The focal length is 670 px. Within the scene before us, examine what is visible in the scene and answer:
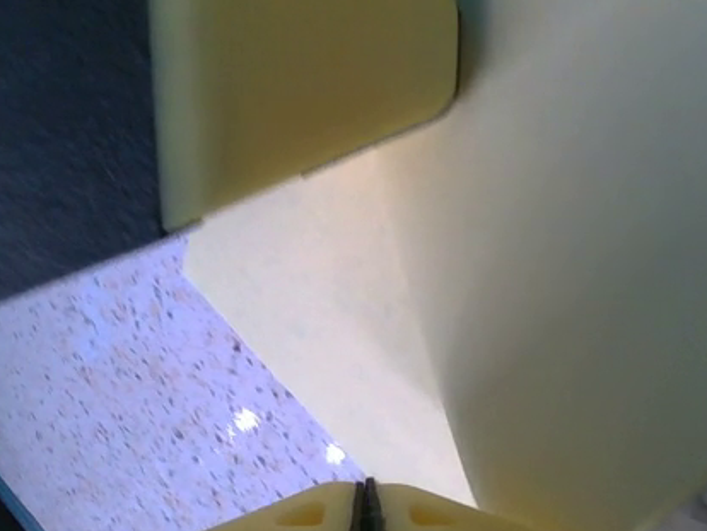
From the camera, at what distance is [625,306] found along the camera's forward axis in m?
0.080

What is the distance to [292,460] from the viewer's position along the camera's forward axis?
14.3 centimetres

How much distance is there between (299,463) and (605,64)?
102 millimetres

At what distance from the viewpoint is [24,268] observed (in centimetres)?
6.1

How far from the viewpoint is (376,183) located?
10.2cm

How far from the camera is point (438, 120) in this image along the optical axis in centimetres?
9.1

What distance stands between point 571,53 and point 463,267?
33 mm

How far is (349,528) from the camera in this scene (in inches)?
2.92

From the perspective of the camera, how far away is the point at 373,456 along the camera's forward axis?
12.4 cm

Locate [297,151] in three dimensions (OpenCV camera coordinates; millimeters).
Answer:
(-5, -11, 66)

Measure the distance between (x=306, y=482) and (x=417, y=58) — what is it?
0.321 feet

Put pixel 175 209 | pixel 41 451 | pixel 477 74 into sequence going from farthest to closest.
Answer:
pixel 41 451, pixel 477 74, pixel 175 209

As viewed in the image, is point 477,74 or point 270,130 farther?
point 477,74

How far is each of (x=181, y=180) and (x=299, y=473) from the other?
9.8 centimetres

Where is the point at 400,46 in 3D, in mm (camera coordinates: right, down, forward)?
(5, -24, 74)

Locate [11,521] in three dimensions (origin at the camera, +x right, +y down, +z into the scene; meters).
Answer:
(-0.185, 0.139, 0.360)

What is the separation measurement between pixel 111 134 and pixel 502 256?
53 millimetres

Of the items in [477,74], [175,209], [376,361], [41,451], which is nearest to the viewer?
[175,209]

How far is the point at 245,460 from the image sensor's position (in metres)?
0.158

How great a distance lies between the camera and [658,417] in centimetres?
8.2

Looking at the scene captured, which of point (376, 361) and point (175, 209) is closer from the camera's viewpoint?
point (175, 209)
